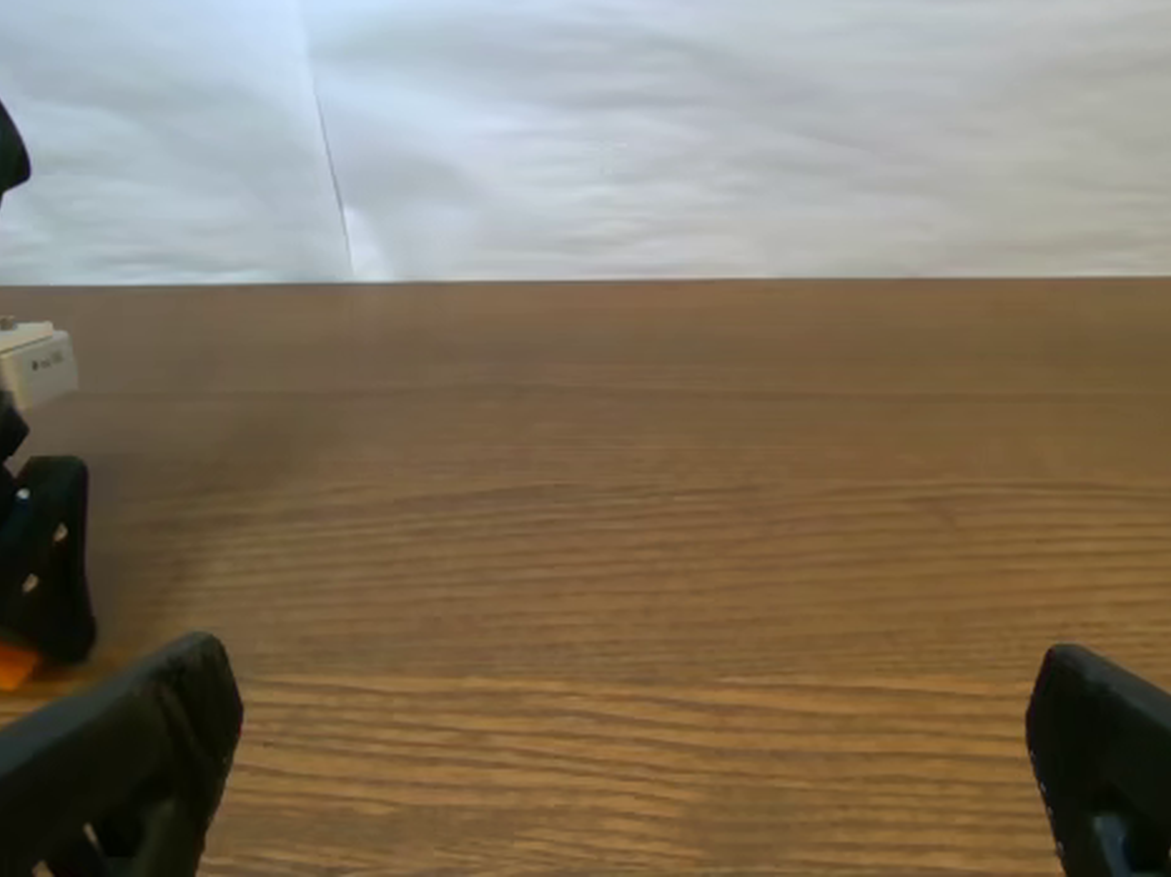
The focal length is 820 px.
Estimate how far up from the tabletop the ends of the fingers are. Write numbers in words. One hundred seventy-two millimetres.
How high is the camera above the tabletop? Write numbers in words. Two hundred fifty-two millimetres.
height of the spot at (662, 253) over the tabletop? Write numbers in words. Twenty-one millimetres.
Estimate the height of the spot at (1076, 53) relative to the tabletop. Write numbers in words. One hundred sixty-one millimetres.
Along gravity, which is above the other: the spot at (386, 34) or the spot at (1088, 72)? The spot at (386, 34).
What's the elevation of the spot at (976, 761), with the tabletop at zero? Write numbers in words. Zero millimetres.
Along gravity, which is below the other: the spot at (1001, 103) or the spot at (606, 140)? The spot at (606, 140).
